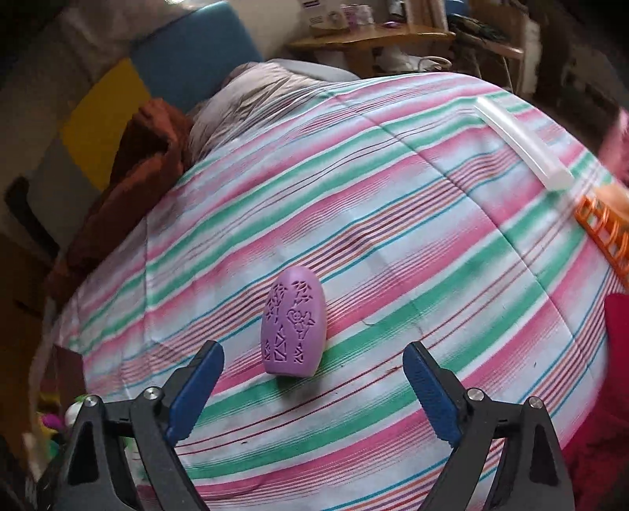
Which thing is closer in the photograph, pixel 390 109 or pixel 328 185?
pixel 328 185

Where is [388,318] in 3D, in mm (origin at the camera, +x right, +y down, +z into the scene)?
(49, 28, 150)

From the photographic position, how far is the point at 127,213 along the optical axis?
0.903ft

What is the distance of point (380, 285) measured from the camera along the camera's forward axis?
161 millimetres

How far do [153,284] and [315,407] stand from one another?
21.9cm

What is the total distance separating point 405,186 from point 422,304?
0.107 metres

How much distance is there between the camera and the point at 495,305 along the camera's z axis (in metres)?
0.128

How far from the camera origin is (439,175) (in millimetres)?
186

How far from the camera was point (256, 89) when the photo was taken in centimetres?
36.7

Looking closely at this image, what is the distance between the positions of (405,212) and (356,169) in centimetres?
7.0

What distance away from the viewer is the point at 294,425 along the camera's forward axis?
0.135m

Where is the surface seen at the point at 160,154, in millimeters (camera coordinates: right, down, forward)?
(-214, -169, 260)

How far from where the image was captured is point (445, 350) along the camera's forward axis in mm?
129

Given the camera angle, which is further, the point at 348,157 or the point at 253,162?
the point at 253,162

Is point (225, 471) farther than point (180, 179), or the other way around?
point (180, 179)

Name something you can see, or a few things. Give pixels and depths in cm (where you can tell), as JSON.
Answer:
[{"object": "grey pillow", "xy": [260, 98], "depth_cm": 36.1}, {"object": "wooden desk", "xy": [374, 35]}, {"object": "long translucent white tube", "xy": [522, 144]}, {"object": "orange rack", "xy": [605, 231]}]

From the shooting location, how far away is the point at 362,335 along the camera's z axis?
0.150 m

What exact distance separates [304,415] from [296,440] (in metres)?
0.018
